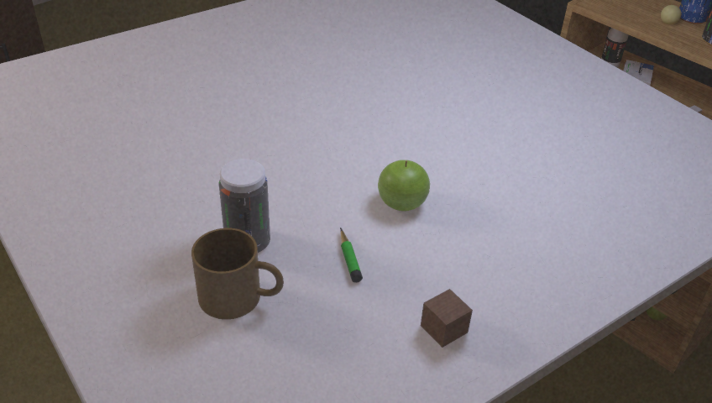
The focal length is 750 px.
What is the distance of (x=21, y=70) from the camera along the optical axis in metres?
1.466

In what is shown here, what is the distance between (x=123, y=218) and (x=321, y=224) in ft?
1.000

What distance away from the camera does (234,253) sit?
1040mm

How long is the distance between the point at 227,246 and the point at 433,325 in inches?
11.78

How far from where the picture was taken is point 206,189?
121.2 centimetres

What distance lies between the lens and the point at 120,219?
1150mm

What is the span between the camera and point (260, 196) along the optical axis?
1.037 m

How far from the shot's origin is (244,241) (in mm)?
1018

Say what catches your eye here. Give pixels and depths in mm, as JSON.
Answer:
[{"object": "jar", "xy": [245, 199], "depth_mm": 1025}, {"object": "marker", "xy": [350, 259], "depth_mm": 1081}, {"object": "cube", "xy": [446, 317], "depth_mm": 964}, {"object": "mug", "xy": [231, 285], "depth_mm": 967}]

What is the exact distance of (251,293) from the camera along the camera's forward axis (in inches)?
39.38

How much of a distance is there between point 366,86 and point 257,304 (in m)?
0.594

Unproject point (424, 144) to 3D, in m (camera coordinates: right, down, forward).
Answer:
(0.121, -0.100, 1.328)

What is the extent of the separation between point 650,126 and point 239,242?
824 millimetres

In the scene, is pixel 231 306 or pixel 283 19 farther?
pixel 283 19

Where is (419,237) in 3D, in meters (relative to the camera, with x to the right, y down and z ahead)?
(0.097, 0.054, 1.145)

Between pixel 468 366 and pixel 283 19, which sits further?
pixel 283 19

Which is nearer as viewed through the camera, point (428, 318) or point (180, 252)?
point (428, 318)

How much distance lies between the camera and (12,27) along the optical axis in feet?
7.945
